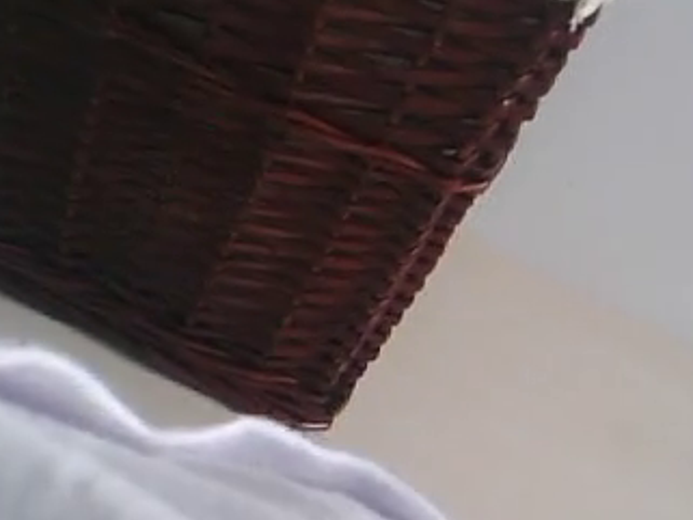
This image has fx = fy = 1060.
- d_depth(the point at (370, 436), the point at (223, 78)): 0.16 metres
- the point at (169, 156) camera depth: 0.47 metres
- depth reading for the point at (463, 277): 0.72 metres
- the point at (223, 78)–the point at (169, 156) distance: 0.05 metres
